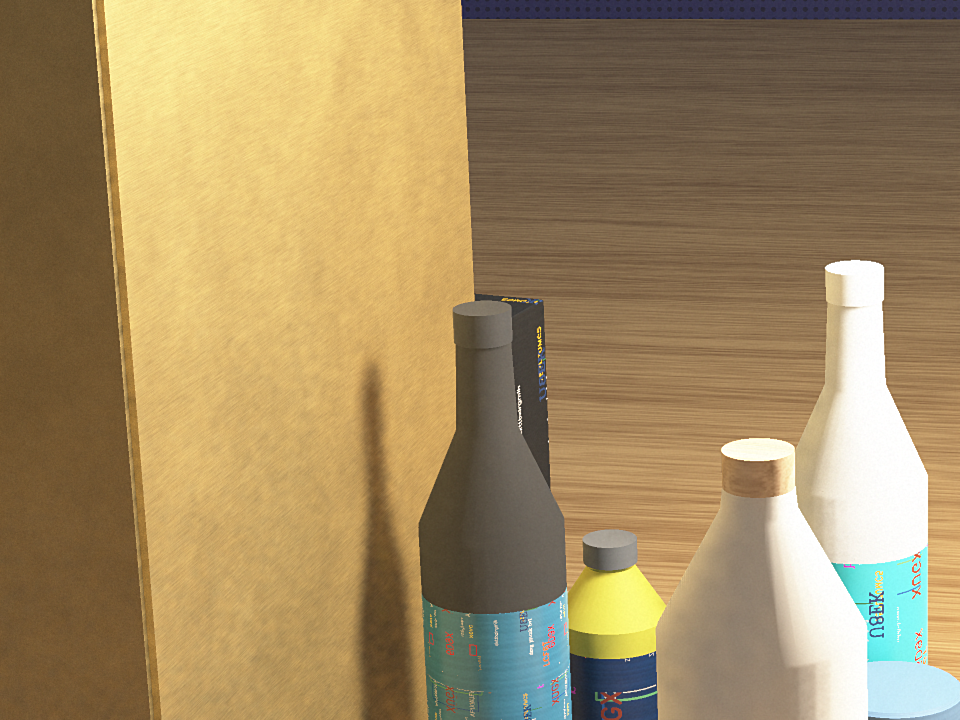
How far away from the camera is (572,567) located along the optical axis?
1921 millimetres

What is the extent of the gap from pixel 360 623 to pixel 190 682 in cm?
22.3

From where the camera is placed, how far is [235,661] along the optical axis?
1.298m

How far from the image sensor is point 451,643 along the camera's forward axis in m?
1.444

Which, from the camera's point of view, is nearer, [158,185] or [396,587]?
[158,185]

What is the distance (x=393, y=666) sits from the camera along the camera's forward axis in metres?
1.514

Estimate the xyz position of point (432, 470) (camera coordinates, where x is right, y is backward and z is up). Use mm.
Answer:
(-26, -1564, -61)

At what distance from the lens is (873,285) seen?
1.462m

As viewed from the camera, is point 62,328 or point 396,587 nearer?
point 62,328

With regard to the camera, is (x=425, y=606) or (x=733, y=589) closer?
(x=733, y=589)

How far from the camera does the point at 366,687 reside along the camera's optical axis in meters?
1.474

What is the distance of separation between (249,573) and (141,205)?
0.703ft

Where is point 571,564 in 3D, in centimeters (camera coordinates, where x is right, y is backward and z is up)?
(6.3, -192.7, -14.0)

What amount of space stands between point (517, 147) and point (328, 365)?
1.888 m

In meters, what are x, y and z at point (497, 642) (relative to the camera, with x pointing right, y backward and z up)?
(0.009, -1.436, -0.144)

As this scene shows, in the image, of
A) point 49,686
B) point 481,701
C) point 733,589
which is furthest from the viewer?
point 481,701

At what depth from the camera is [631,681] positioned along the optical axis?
1540 millimetres

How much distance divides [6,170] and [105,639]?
0.208m

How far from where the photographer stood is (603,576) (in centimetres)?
154.1

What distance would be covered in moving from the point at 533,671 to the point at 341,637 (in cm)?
10.1

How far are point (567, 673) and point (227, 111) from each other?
381mm

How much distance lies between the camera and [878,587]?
4.863 feet

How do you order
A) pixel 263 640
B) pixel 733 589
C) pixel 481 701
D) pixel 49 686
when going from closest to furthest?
pixel 733 589
pixel 49 686
pixel 263 640
pixel 481 701
